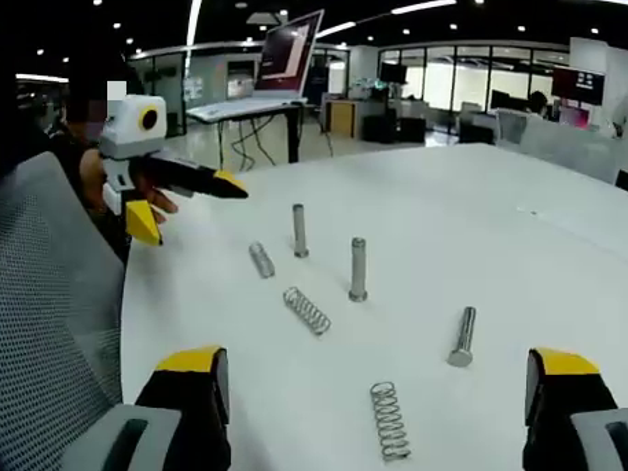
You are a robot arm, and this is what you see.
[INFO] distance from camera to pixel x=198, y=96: 486 cm
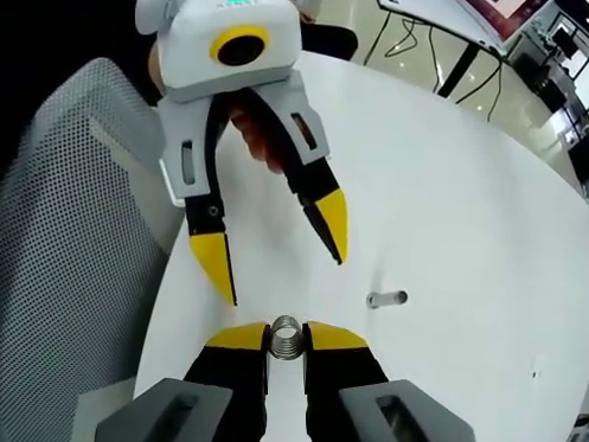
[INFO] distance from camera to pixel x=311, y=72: 36 cm
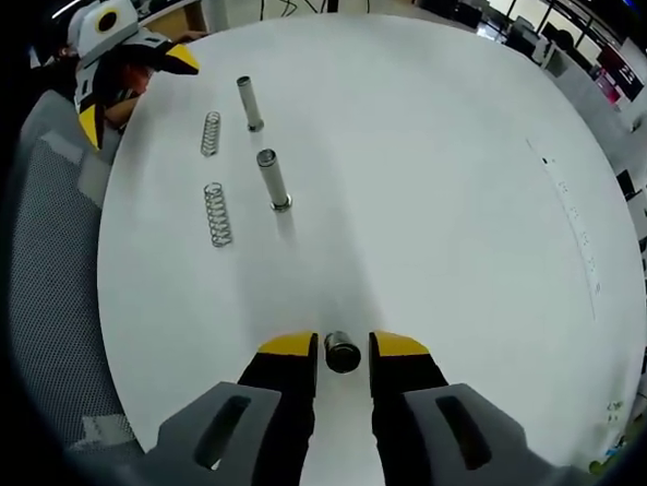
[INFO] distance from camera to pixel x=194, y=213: 17 cm
